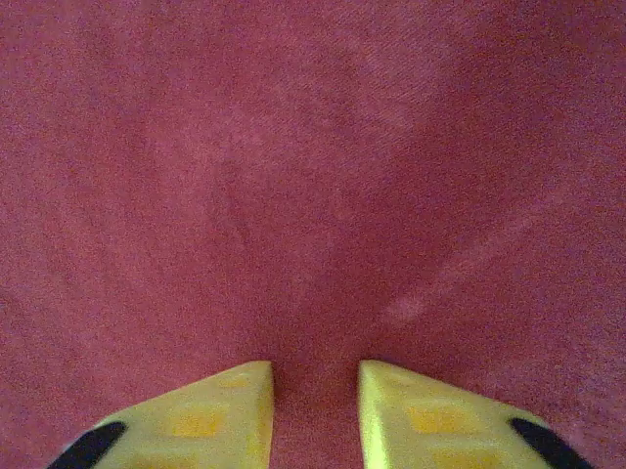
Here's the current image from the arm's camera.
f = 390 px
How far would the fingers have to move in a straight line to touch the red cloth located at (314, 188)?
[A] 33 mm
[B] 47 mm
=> B
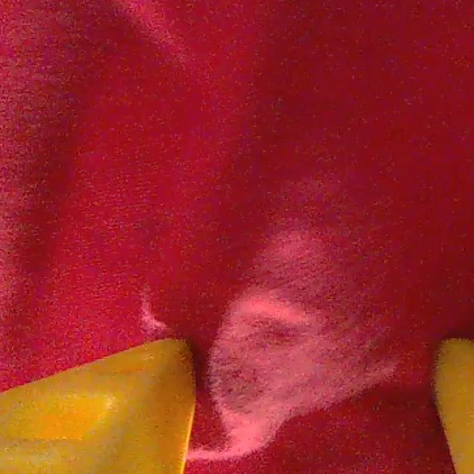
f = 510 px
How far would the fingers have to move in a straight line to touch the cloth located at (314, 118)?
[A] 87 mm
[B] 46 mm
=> B
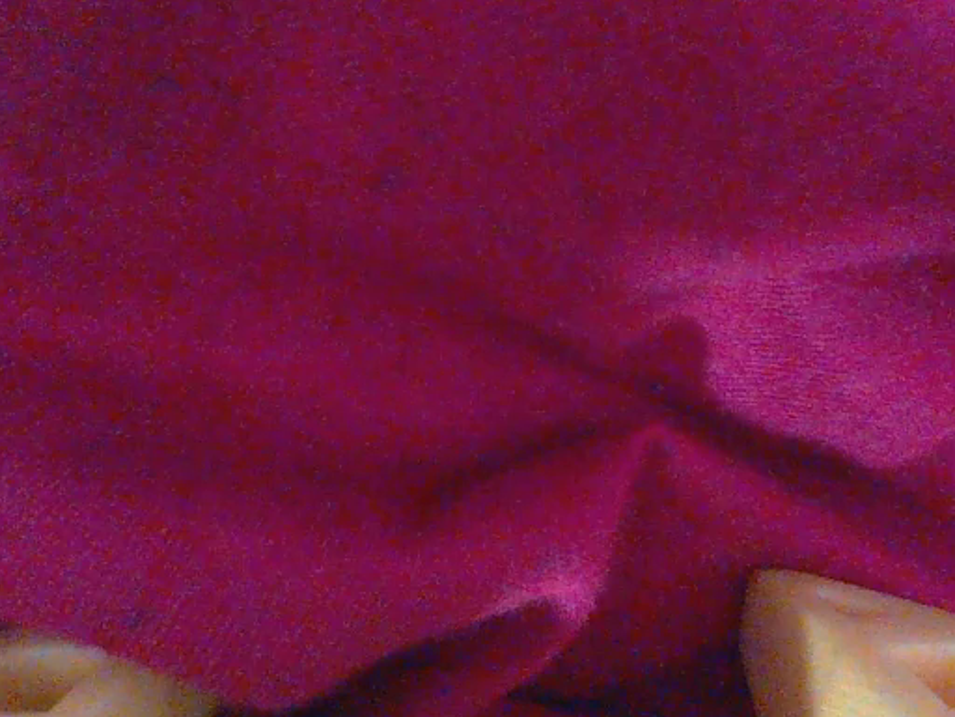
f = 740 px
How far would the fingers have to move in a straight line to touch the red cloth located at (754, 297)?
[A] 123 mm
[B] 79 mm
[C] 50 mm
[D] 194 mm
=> C
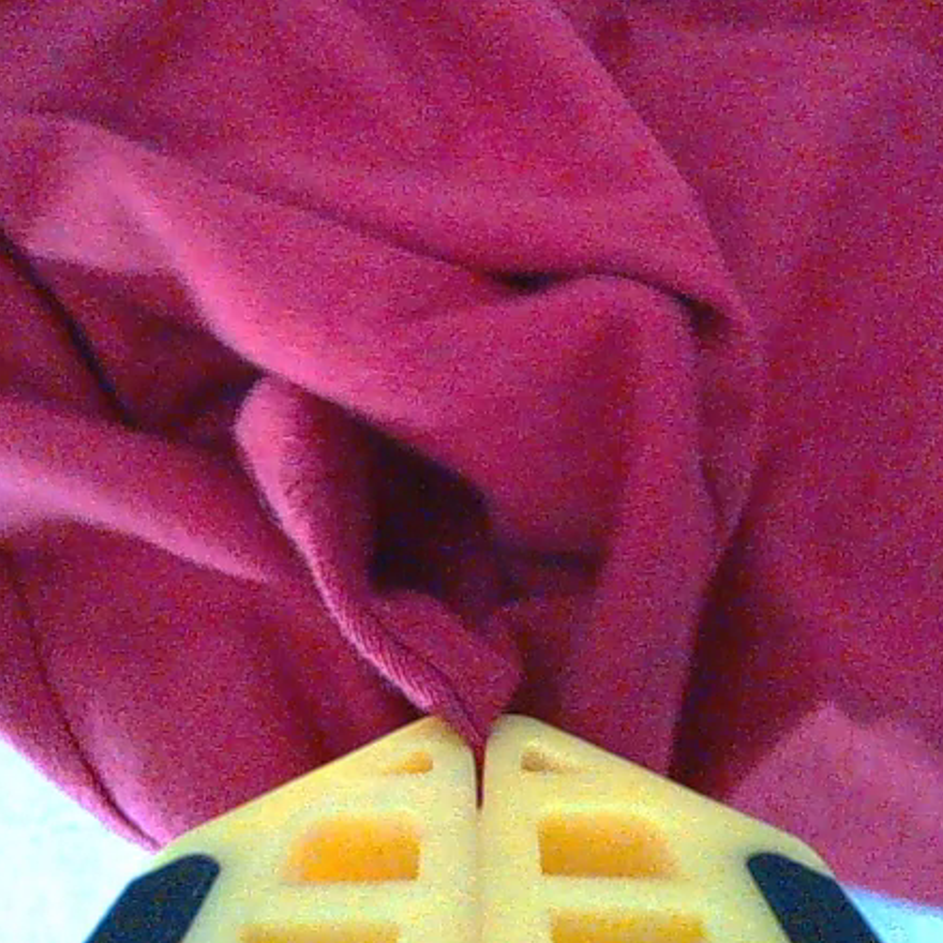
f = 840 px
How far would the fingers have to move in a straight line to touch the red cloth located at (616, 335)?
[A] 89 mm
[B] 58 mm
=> B
